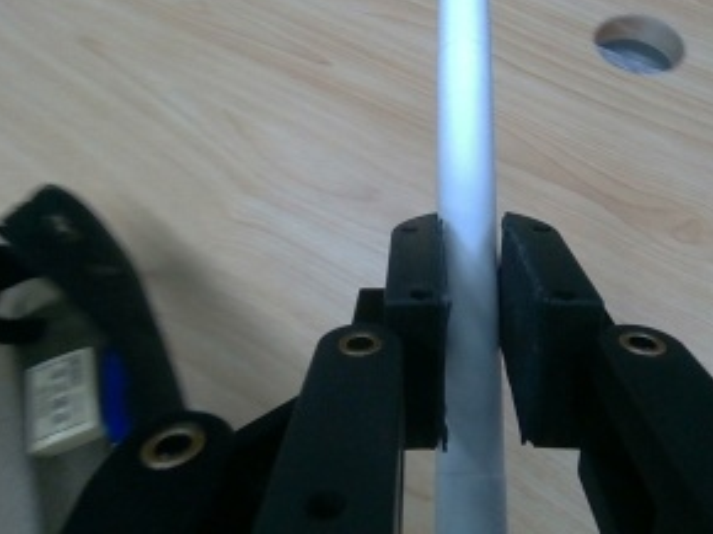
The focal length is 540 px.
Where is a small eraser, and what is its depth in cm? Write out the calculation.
Position in the image: (65, 424)
Edges: (56, 358), (66, 449)
Size in pixels = √((66 − 56)² + (449 − 358)²) = 92 px
Real size ≈ 3.3 cm
Depth = focal length × real size / size in pixels = 540 × 3.3 / 92 = 19.4 cm
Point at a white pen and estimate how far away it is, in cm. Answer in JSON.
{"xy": [470, 463], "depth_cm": 8.4}
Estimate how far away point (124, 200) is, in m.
0.254
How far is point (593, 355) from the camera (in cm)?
7.3
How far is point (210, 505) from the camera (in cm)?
5.3
